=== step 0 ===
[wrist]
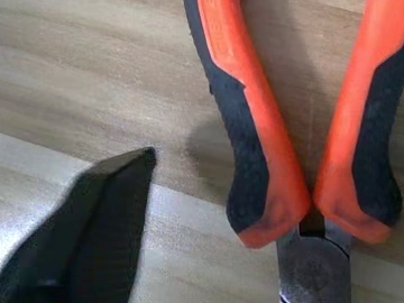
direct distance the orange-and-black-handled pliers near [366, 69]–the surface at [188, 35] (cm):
4.8
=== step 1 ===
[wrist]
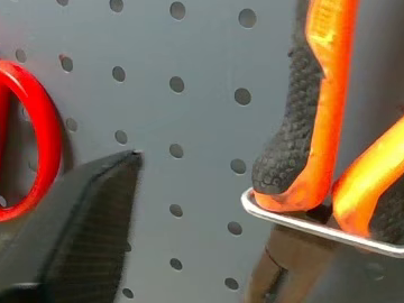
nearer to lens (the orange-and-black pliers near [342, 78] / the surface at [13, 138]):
orange-and-black pliers near [342, 78]
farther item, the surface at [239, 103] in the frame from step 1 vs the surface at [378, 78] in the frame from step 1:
surface at [239, 103] in the frame from step 1
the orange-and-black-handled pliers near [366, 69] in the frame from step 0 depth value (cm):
9.4
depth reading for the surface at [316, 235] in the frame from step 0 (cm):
9.8
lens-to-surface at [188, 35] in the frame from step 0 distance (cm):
11.8
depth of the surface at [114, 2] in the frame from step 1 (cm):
15.0
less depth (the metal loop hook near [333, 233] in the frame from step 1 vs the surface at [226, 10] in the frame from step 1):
metal loop hook near [333, 233] in the frame from step 1
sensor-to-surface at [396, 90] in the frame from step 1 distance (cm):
11.5
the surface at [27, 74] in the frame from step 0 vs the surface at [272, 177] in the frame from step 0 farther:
surface at [27, 74] in the frame from step 0
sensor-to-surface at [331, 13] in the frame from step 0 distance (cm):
10.7
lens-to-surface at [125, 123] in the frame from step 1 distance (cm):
16.6
